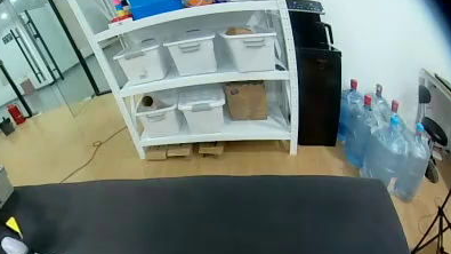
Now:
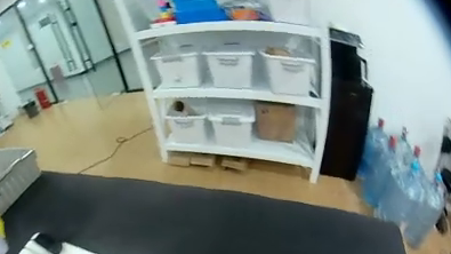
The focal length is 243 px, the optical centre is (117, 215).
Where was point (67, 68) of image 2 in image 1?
[37, 80]
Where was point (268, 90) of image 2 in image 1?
[234, 71]
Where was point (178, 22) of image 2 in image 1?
[135, 18]
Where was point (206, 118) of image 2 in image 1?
[176, 108]
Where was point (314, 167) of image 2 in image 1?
[292, 139]
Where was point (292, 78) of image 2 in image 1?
[256, 54]
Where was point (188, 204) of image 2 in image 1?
[153, 196]
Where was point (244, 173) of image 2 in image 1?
[222, 156]
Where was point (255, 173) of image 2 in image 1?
[232, 155]
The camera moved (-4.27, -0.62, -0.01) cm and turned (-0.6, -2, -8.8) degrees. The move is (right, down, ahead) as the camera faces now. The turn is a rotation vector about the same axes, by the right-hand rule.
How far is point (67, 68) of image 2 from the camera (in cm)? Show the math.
Same point in image 1: (37, 80)
Lens distortion: too large to triangulate
Estimated depth ≈ 355.3 cm
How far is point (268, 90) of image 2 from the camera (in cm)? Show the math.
Same point in image 1: (234, 71)
Lens distortion: too large to triangulate
Estimated depth ≈ 103.6 cm
